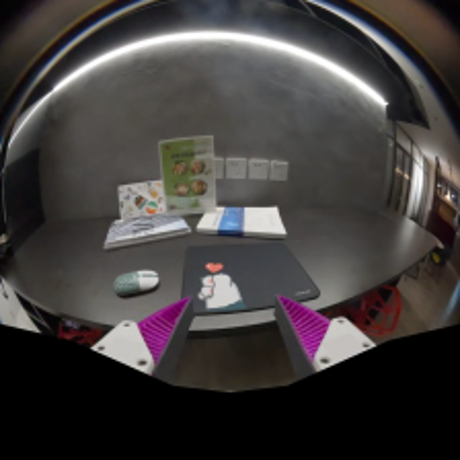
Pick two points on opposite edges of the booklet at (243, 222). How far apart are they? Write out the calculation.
Physical span ≈ 29.5 cm
Edge pixels: (200, 222), (282, 222)
Span in the image = 282 - 200 = 82 px
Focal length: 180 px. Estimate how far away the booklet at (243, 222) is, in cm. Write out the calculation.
Distance from the camera = focal length × physical span / span in the image = 180 × 29.5 / 82 = 64.8 cm
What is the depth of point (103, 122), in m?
0.545
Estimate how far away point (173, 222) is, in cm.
63.8
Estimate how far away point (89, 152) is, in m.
0.586
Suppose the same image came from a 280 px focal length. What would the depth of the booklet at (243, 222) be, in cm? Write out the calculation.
Distance from the camera = focal length × physical span / span in the image = 280 × 29.5 / 82 = 100.7 cm
